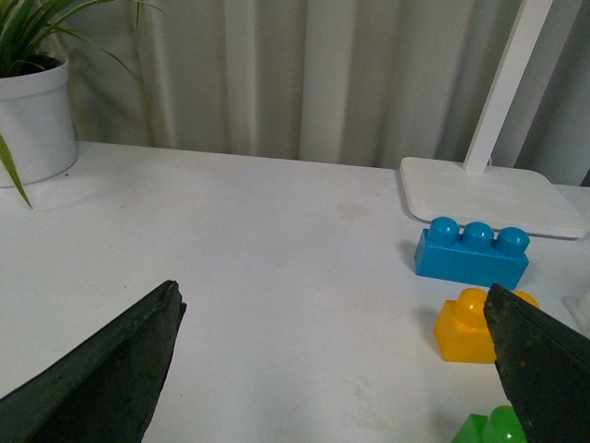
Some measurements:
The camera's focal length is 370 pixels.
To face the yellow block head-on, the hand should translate 11 cm to the right and 14 cm down.
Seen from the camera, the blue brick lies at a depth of 36 cm.
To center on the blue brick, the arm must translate right.
